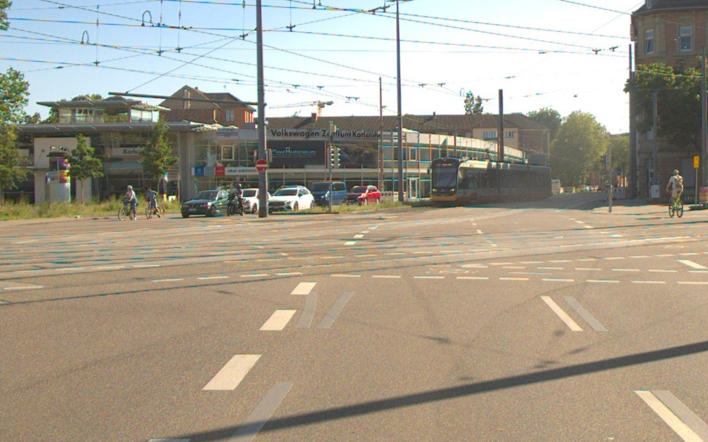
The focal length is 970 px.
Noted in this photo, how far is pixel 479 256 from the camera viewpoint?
19.5 m

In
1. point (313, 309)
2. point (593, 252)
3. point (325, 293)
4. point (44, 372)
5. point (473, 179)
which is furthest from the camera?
point (473, 179)

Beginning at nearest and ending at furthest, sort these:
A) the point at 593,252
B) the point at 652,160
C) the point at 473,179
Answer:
1. the point at 593,252
2. the point at 652,160
3. the point at 473,179

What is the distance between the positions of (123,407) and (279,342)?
291 cm

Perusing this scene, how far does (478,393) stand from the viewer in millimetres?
7533

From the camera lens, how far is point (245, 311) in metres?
12.1

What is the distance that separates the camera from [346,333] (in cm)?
1057

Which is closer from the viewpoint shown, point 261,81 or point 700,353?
point 700,353

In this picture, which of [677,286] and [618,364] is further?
[677,286]

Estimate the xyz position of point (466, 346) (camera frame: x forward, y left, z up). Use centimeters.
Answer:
(967, -112, -120)

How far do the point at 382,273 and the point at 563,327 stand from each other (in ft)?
19.9

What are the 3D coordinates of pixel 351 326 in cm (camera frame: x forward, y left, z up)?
(1093, 2, -113)

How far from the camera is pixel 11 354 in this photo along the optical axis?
9.36 m

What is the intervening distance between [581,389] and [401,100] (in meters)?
62.0

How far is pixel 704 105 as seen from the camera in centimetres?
6974

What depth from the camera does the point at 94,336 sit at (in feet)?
34.0

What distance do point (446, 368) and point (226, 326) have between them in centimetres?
334

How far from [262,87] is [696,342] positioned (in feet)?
129

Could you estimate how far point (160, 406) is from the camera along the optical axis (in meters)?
7.22

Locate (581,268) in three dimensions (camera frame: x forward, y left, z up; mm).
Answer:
(17311, -4108, -815)

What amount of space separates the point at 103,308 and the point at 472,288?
523 centimetres

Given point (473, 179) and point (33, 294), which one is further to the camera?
point (473, 179)

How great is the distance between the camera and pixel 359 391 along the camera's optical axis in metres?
7.56
